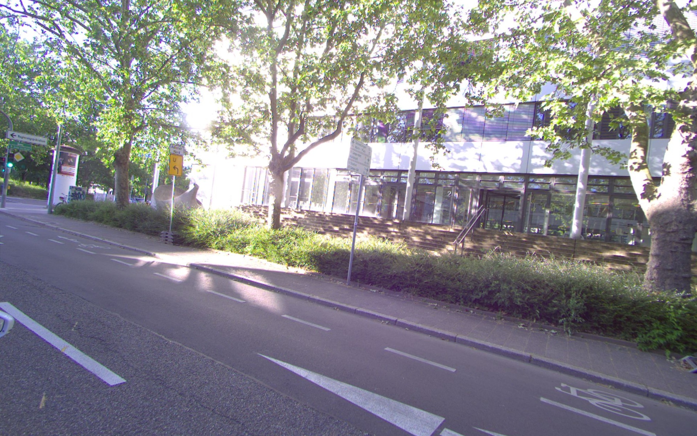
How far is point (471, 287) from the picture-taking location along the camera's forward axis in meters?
7.94

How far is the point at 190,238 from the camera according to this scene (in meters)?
12.7

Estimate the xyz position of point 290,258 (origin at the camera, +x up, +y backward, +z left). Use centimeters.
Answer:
(-89, -1065, 177)

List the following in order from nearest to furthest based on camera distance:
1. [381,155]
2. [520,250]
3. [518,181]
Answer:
1. [520,250]
2. [518,181]
3. [381,155]

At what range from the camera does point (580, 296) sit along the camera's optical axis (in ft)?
21.9

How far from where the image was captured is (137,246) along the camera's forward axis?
11.8 metres

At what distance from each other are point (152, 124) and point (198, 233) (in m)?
8.57

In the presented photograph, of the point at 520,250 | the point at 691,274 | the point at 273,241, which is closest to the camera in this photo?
the point at 691,274

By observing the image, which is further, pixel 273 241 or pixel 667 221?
pixel 273 241

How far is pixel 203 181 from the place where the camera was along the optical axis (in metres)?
33.5

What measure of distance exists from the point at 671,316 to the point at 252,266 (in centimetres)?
923

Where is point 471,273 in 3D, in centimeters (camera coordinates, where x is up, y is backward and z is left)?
(-102, -837, -284)

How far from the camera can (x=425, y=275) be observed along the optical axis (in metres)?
8.71

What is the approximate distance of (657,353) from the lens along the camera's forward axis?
611cm

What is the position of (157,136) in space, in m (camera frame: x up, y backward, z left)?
(4.84, -19.78, 10.65)

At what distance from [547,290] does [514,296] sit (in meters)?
0.62

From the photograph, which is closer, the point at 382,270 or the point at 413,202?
the point at 382,270

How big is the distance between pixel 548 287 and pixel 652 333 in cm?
175

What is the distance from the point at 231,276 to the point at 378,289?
12.0 feet

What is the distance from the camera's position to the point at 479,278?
25.5 ft

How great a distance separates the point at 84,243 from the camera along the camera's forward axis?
11.6 m

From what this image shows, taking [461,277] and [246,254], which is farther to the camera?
[246,254]

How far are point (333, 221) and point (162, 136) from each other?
10.2 m
